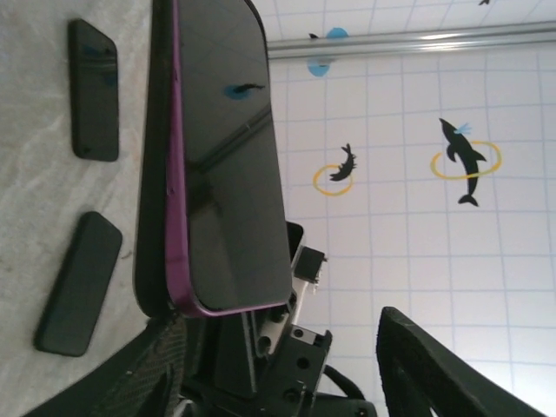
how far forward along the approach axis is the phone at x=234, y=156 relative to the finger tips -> 4.9 centimeters ahead.
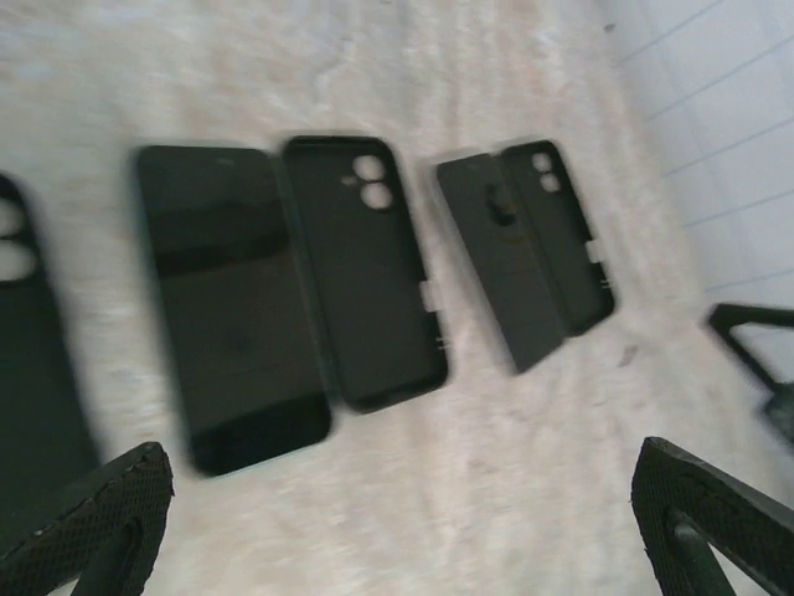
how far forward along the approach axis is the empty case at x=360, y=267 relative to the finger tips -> 17.6 centimeters ahead.
